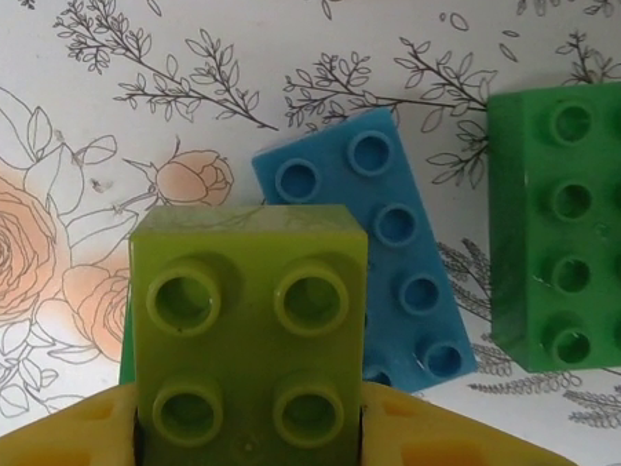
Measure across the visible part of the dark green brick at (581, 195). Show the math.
Physical size ≈ 6.1 cm
Endpoints: (579, 86), (585, 368)
Apparent size = √((585 - 579)² + (368 - 86)²) = 282 px
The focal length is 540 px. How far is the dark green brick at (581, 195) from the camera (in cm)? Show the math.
Distance = focal length × physical size / apparent size = 540 × 6.1 / 282 = 11.7 cm
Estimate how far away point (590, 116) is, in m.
0.109
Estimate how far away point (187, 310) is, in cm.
7.2
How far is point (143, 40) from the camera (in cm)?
13.1
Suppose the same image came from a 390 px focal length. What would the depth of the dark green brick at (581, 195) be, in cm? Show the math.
Distance = focal length × physical size / apparent size = 390 × 6.1 / 282 = 8.4 cm
